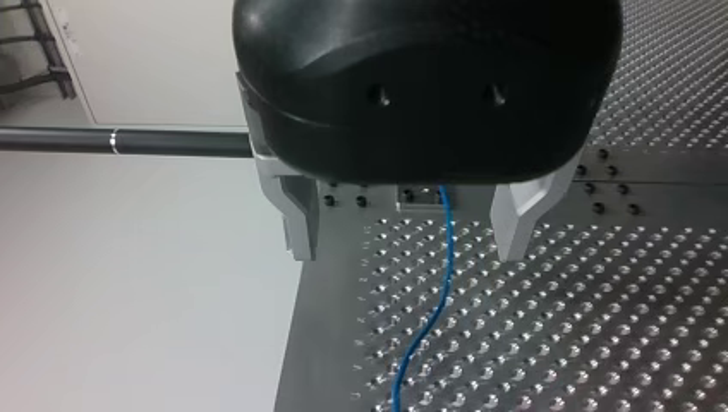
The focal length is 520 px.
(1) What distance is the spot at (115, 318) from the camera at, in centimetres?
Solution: 121.8 centimetres
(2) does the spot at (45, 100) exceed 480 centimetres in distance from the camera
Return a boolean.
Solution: False
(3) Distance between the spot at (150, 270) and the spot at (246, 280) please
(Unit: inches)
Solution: 10.3 inches
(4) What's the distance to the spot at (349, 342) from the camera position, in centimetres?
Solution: 35.7 centimetres
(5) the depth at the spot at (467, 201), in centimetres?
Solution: 47.7 centimetres
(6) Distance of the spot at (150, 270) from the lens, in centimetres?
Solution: 134.2 centimetres
